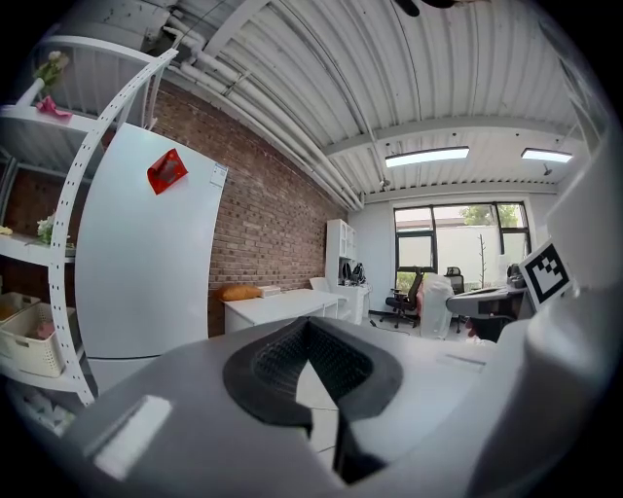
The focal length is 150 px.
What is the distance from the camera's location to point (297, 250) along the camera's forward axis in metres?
2.042

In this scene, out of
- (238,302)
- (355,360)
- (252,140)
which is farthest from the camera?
(252,140)

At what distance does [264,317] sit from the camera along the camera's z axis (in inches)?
33.54

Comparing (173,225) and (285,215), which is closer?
(173,225)

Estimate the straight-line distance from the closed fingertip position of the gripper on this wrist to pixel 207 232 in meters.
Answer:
0.633

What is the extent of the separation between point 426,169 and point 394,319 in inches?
125.03

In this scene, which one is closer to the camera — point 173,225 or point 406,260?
point 173,225

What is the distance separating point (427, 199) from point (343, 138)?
2.724m

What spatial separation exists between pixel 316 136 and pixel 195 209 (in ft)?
6.984

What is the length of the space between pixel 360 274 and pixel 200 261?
258.1cm

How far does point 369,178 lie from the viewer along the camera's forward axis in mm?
2902

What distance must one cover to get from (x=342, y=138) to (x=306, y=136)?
2.533 ft

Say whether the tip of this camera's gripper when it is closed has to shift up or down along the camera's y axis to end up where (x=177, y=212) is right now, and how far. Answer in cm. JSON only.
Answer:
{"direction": "up", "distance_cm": 18.8}

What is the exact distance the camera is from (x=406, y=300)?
2597 millimetres

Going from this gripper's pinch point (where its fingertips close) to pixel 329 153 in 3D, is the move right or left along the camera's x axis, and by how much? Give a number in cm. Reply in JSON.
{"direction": "right", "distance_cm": 29.7}

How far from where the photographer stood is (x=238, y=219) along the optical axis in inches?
51.34

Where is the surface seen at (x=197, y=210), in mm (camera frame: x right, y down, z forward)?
(-458, -152, 508)

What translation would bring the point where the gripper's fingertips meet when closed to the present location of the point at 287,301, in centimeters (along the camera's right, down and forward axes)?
(-21.3, 44.9, 122.1)

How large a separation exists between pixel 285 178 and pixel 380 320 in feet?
10.260

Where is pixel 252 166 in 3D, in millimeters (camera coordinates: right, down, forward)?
(-611, -874, 1414)

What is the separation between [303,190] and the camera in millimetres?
2183

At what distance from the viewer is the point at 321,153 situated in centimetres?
175.4

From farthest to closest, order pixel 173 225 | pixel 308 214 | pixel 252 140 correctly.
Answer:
pixel 308 214 > pixel 252 140 > pixel 173 225

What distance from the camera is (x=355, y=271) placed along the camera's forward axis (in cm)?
266.7

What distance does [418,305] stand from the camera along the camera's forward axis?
241.1cm

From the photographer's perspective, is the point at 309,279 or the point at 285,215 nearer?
the point at 285,215

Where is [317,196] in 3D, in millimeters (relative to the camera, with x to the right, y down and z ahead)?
(149, -910, 2549)
